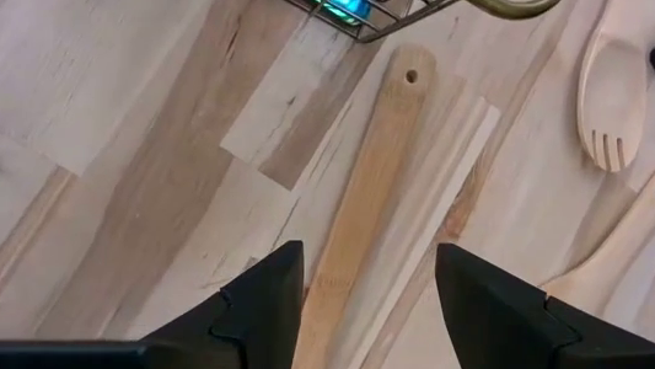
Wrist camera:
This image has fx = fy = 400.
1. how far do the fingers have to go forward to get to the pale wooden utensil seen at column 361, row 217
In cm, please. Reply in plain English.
The pale wooden utensil seen at column 361, row 217 is 10.9 cm ahead.
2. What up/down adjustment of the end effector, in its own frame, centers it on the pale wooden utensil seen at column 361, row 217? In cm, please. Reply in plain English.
The TCP, moving up or down in the gripper's own frame to center on the pale wooden utensil seen at column 361, row 217, needs to go 3.3 cm down.
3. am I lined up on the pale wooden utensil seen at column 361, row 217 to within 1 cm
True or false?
false
